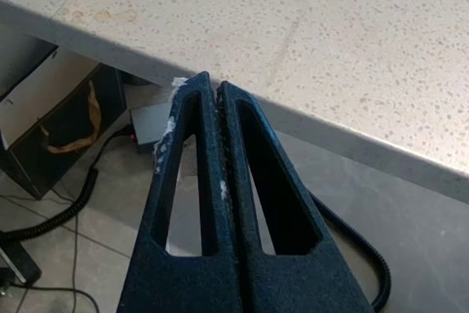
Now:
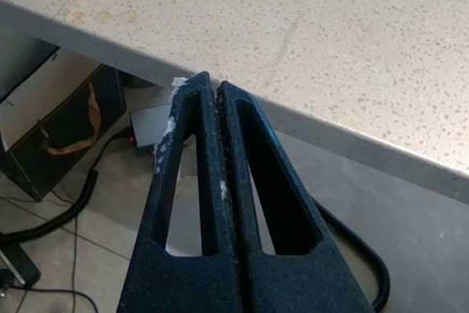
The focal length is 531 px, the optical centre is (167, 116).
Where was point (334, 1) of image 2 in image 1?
[335, 0]
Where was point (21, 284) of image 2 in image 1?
[22, 283]
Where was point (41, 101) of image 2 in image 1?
[41, 99]
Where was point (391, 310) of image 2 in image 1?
[391, 309]
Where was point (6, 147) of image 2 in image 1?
[6, 145]
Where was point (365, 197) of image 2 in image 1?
[366, 194]
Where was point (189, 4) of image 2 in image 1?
[190, 3]
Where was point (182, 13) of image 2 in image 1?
[182, 12]
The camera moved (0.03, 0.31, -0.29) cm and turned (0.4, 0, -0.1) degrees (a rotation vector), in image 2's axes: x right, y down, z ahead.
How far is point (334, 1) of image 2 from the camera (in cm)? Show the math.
In image 1: (335, 0)
Lens distortion: small
Without the rotation = (335, 0) rotated by (-0.4, 0, 0.1) degrees = (335, 4)
Shift in y = 4 − 1 = 3 px, too small to triangulate
Depth by eye ≈ 44.8 cm
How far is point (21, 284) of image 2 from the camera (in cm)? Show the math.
In image 1: (22, 283)
Lens distortion: small
Without the rotation = (22, 283) rotated by (-0.4, 0, 0.1) degrees = (21, 287)
Shift in y = 287 − 284 = 3 px, too small to triangulate
Depth by eye ≈ 113.4 cm
